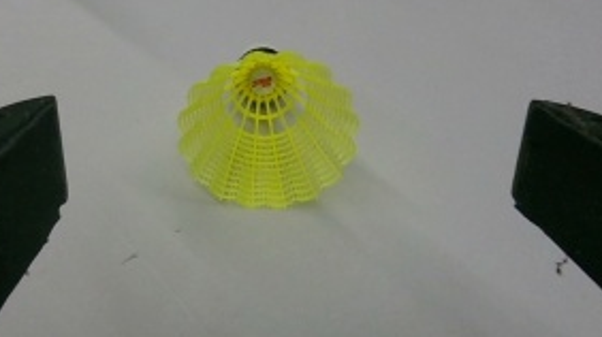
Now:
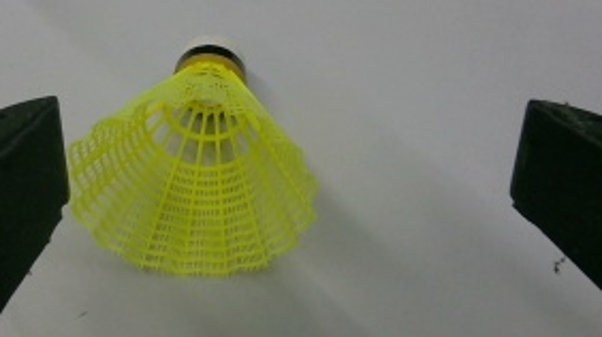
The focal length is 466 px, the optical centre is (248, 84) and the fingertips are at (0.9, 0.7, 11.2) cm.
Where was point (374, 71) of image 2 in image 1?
[384, 81]
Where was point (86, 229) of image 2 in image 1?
[186, 160]
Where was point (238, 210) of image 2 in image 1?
[290, 164]
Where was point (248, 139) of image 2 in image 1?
[297, 113]
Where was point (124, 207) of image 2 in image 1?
[208, 154]
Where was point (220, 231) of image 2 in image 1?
[278, 179]
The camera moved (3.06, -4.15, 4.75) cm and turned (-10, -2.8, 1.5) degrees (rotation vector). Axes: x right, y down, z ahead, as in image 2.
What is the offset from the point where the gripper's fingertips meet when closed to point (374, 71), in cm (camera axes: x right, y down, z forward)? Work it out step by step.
Match in image 1: (384, 81)
Lens distortion: small
Without the rotation = (384, 81) rotated by (10, 2.8, -1.5) degrees = (411, -6)
Disparity in y = -6 - 71 = -77 px
Pixels from centre = -6 - 84 = -90 px
Depth = (focal length × move down - pixels from centre × move ahead) / disparity = (466 × (-4.15) - (-90) × 4.75) / (-77) = (-1933.9 - (-427.5)) / (-77) = -1506.4 / (-77) = 19.6 cm
Right of the camera = (x - centre x) × depth / focal length = (374 - 248) × 19.6 / 466 = 5.3 cm
Down from the camera = (y - centre y) × depth / focal length = (71 - 84) × 19.6 / 466 = -0.5 cm
Offset = (right, down, depth) - fingertips = (5.3, -0.5, 19.6) - (0.9, 0.7, 11.2) = (4.4, -1.2, 8.4) cm
Is that point where the fingertips would close? no
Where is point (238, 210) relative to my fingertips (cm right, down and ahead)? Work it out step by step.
Match in image 1: (290, 164)
Lens distortion: small
Without the rotation = (290, 164) rotated by (10, 2.8, -1.5) degrees = (313, 81)
Disparity in y = 81 - 210 = -129 px
Pixels from centre = 81 - 84 = -3 px
Depth = (focal length × move down - pixels from centre × move ahead) / disparity = (466 × (-4.15) - (-3) × 4.75) / (-129) = (-1933.9 - (-14.25)) / (-129) = -1919.65 / (-129) = 14.9 cm
Right of the camera = (x - centre x) × depth / focal length = (238 - 248) × 14.9 / 466 = -0.3 cm
Down from the camera = (y - centre y) × depth / focal length = (210 - 84) × 14.9 / 466 = 4.0 cm
Offset = (right, down, depth) - fingertips = (-0.3, 4.0, 14.9) - (0.9, 0.7, 11.2) = (-1.2, 3.3, 3.7) cm
Is that point where the fingertips would close? no
